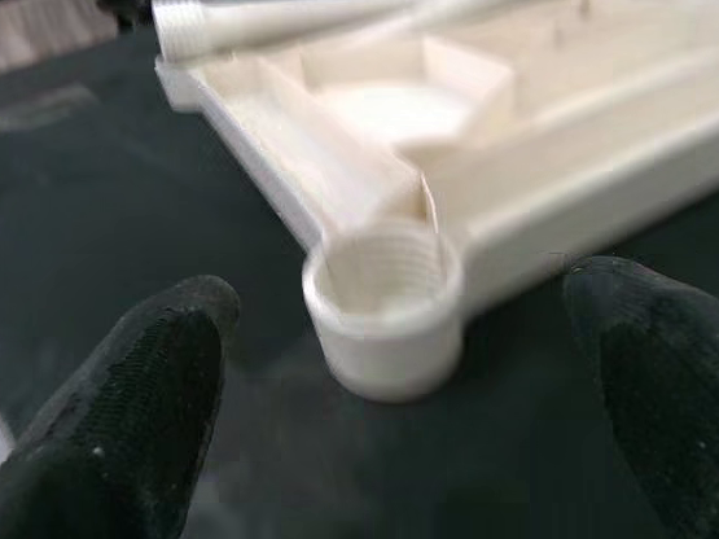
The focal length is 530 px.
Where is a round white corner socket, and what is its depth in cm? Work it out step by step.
Pixel: (382, 284)
Endpoints: (365, 228), (422, 395)
Size in pixels = sqrt((422 - 365)^2 + (395 - 228)^2) = 176 px
Actual size: about 6.3 cm
Depth = focal length * actual size / size in pixels = 530 * 6.3 / 176 = 19.0 cm
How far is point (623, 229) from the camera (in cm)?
23.1
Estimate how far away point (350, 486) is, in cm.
17.2
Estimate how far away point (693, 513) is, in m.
0.07
